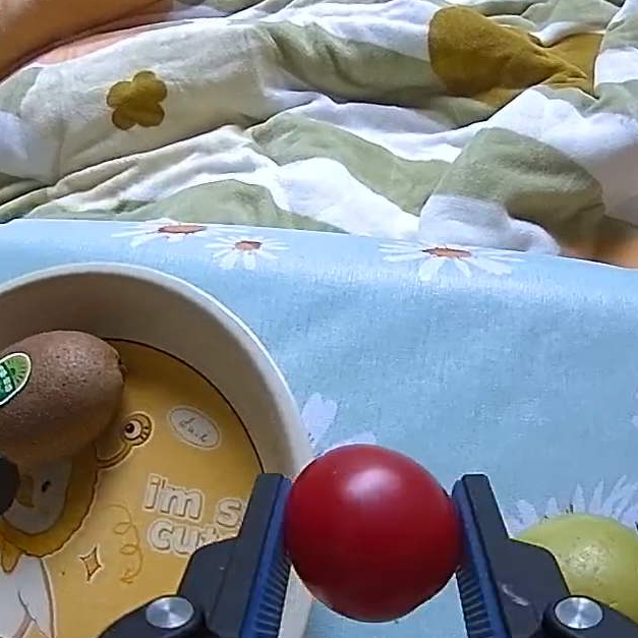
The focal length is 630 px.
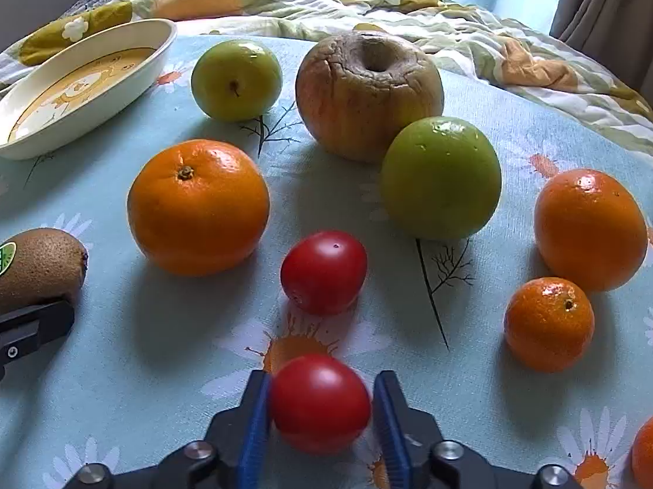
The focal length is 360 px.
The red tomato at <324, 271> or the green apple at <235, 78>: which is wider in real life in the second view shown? The green apple
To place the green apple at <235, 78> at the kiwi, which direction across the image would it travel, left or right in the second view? Left
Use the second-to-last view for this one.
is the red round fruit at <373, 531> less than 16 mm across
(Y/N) N
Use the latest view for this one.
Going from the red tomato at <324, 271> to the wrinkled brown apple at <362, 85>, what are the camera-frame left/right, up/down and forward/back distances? Right 17 mm, up 79 mm, forward 9 mm
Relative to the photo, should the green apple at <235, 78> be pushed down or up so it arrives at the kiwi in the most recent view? Down
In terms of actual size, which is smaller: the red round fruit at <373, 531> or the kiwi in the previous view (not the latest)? The red round fruit
